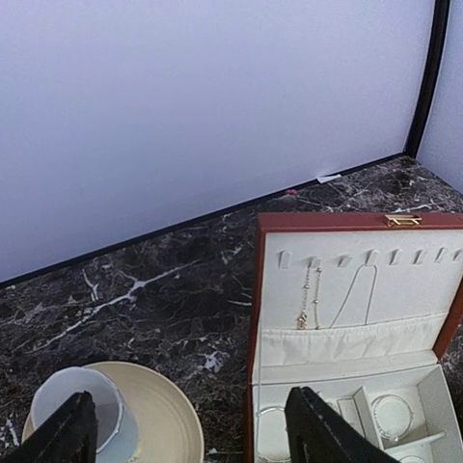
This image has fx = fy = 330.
Prompt: Are my finger tips less than 0.1 meters off from the beige plate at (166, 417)? Return a boolean.
Response: false

Prompt: 0.19 meters forward along the gripper axis — would that still leave it short of the gold clasp? Return a boolean.
Response: false

Prompt: need to line the fingers up with the gold clasp, which way, left or right?
Response: right

Prompt: In the wrist image, what vertical offset does the gold clasp have from the end effector's pointing axis (m)?
Response: up by 0.005 meters

